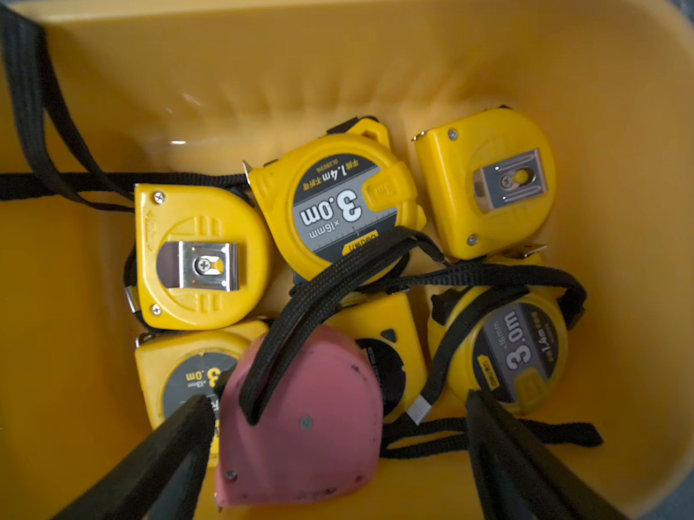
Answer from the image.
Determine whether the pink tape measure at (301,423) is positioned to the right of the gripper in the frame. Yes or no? no
